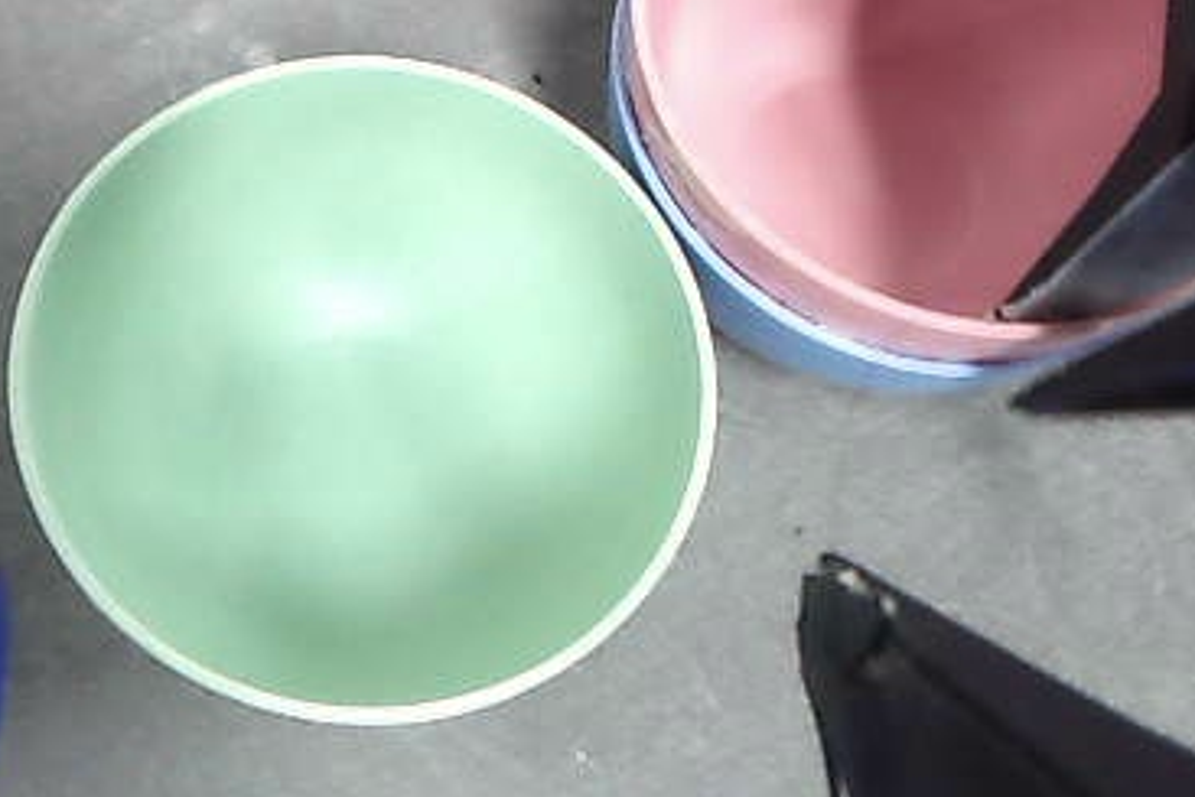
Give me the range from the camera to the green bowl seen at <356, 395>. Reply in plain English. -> Looking through the camera, the green bowl seen at <356, 395> is about 0.395 meters away.
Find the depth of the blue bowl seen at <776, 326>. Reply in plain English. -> The estimated depth of the blue bowl seen at <776, 326> from the camera is 0.343 meters.
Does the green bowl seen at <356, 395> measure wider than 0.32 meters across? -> Nope
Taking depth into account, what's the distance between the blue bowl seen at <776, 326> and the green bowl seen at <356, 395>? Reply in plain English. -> The segment joining the blue bowl seen at <776, 326> and the green bowl seen at <356, 395> has a length of 0.113 meters.
